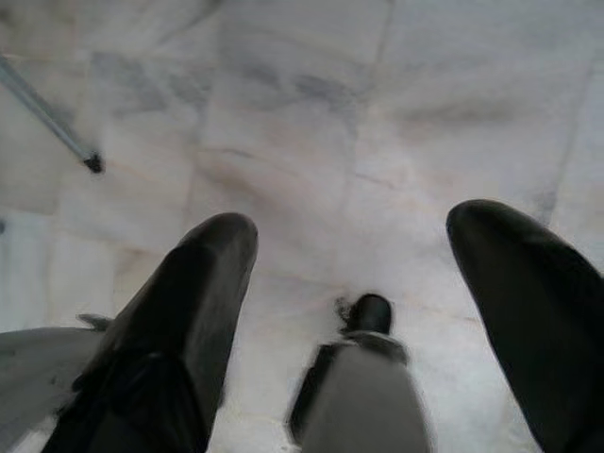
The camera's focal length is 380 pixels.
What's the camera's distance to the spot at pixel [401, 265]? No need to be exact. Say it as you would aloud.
six hundred thirty-three millimetres

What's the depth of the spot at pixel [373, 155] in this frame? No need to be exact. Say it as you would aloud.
six hundred fifty millimetres

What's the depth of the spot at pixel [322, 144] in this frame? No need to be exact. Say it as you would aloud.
six hundred sixty-three millimetres

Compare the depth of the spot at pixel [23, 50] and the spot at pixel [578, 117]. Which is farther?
the spot at pixel [23, 50]

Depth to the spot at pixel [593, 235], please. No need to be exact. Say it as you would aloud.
five hundred ninety-seven millimetres

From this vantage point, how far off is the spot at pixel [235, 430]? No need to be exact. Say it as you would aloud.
six hundred seventy-two millimetres

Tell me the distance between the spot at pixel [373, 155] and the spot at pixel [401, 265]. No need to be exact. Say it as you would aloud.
one hundred ninety-two millimetres

